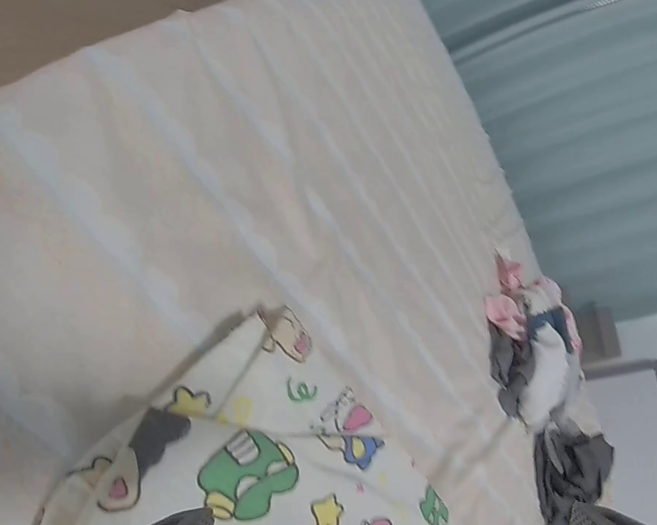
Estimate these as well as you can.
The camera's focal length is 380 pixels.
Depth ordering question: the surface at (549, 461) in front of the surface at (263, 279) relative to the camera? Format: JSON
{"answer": false}
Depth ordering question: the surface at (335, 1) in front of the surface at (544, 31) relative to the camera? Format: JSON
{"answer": true}
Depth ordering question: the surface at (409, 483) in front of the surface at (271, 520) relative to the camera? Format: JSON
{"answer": false}
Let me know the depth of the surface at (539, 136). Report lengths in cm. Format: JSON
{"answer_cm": 128.5}
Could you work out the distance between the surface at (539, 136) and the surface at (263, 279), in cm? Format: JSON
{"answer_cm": 141.4}
